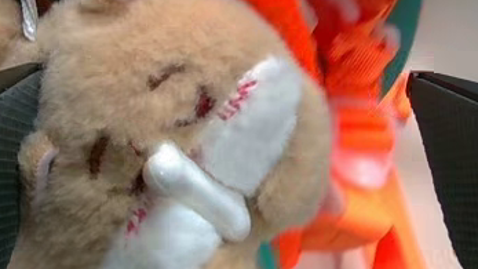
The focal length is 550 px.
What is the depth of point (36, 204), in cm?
8.9
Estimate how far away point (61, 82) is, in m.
0.093
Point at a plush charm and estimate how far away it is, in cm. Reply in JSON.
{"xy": [178, 148], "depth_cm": 9.0}
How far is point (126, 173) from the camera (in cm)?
9.0
